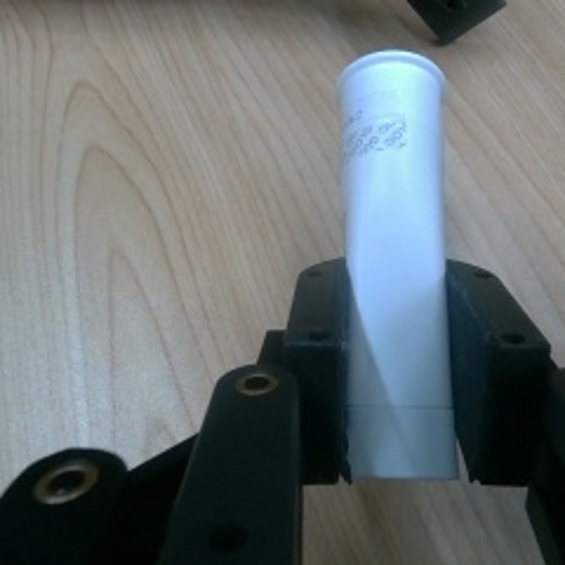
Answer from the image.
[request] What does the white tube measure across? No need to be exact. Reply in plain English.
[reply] That'd be about 20 millimetres.
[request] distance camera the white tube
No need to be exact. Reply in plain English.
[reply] Looks like 100 millimetres.
